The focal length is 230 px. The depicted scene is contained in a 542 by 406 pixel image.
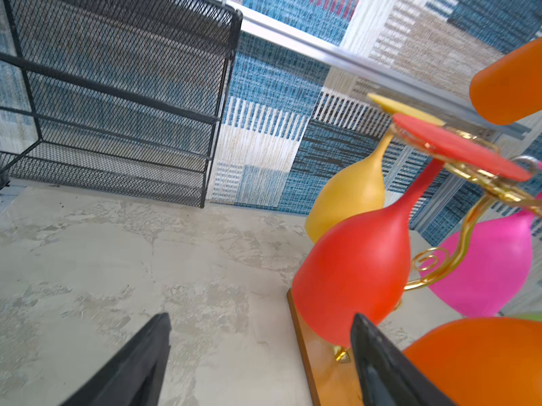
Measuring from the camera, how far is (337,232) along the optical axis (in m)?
0.195

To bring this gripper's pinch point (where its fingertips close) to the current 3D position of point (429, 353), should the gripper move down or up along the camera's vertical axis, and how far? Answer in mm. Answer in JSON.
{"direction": "down", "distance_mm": 51}

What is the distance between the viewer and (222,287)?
0.412m

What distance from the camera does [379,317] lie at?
193 mm

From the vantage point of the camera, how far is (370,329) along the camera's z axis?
0.087 metres

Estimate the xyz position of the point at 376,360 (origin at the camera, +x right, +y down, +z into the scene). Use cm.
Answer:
(3.6, 5.1, 8.2)

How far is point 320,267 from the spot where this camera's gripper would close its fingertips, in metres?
0.112

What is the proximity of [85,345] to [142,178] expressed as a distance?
0.309 meters

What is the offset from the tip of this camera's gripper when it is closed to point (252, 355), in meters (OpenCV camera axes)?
(-0.023, 0.164, 0.249)

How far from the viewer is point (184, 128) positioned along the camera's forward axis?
0.466 m

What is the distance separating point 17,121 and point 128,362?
59.6cm

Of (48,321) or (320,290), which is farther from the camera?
(48,321)

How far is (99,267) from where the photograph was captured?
362 mm

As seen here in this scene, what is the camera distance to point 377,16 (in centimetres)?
46.0

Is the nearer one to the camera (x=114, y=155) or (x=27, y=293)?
(x=27, y=293)

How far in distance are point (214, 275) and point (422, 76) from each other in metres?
0.640

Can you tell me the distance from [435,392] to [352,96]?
586 mm

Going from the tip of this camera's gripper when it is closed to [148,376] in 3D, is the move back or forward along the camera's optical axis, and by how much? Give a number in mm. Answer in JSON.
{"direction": "back", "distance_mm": 22}

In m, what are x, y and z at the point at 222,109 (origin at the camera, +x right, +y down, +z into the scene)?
(-0.102, -0.183, 0.464)

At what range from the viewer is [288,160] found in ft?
2.008

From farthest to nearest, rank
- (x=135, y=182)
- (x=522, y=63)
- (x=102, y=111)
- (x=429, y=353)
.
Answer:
(x=135, y=182)
(x=102, y=111)
(x=522, y=63)
(x=429, y=353)

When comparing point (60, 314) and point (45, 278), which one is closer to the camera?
point (60, 314)

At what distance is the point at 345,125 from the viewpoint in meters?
0.595

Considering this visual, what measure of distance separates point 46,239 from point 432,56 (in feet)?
2.809

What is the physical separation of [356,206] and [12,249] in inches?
20.04

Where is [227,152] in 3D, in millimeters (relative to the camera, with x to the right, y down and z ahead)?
(-111, -118, 554)

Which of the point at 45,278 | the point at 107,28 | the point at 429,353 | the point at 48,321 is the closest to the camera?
the point at 429,353
